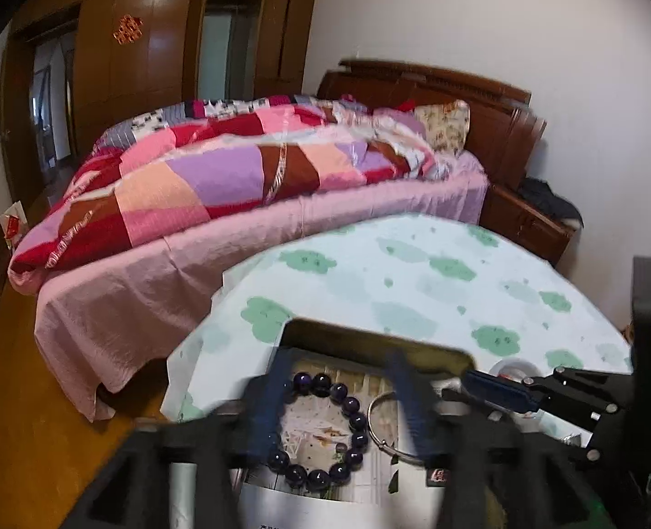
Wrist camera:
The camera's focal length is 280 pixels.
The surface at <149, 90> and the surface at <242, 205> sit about 101.3 inches from each other.
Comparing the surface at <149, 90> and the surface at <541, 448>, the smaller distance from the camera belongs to the surface at <541, 448>.
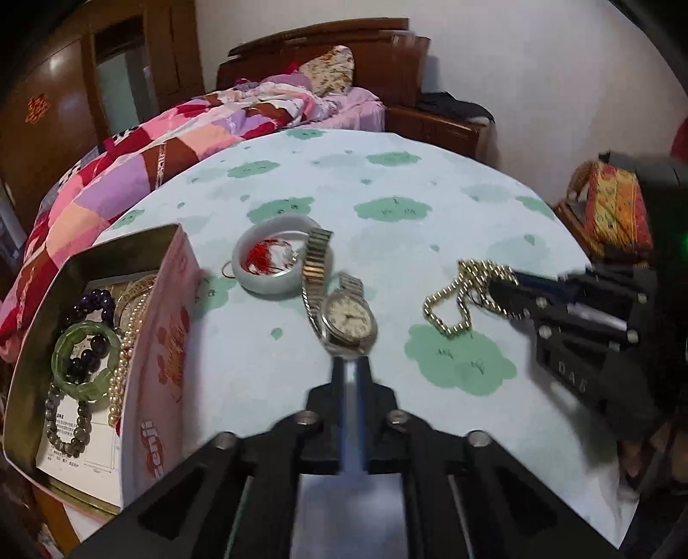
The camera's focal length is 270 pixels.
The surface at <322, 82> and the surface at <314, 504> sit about 65.5 inches from each other.
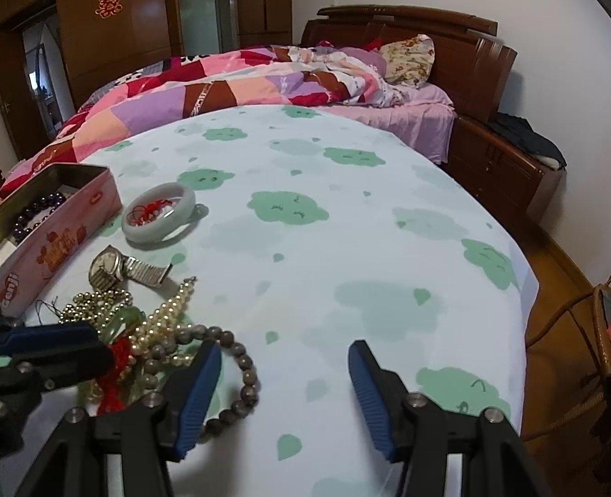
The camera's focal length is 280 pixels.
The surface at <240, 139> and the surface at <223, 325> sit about 10.9 inches from each other.
